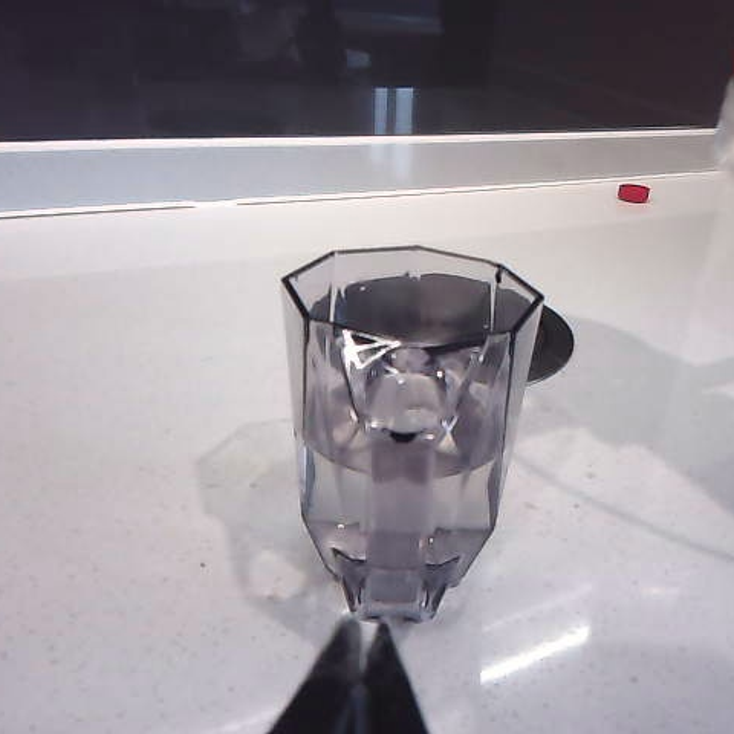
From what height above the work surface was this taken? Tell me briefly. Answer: The lens's height over the work surface is 0.186 meters.
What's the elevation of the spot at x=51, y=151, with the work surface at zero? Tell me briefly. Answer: Measured up from the work surface, the spot at x=51, y=151 is at 0.051 meters.
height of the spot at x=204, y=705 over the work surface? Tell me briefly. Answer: Relative to the work surface, the height of the spot at x=204, y=705 is 0.000 meters.
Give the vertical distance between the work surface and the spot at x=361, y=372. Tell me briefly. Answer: Relative to the work surface, the height of the spot at x=361, y=372 is 0.096 meters.
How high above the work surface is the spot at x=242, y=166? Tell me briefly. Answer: The spot at x=242, y=166 is 0.034 meters above the work surface.
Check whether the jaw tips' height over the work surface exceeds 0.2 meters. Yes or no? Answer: No.
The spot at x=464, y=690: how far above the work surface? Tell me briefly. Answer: The spot at x=464, y=690 is 0.000 meters above the work surface.
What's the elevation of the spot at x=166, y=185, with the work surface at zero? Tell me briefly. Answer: Relative to the work surface, the height of the spot at x=166, y=185 is 0.020 meters.
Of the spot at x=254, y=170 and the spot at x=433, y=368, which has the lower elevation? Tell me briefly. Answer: Of the spot at x=254, y=170 and the spot at x=433, y=368, the spot at x=254, y=170 is lower.
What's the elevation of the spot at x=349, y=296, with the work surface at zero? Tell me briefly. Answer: The spot at x=349, y=296 is 0.090 meters above the work surface.
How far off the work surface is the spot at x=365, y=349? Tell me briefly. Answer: The spot at x=365, y=349 is 0.101 meters above the work surface.
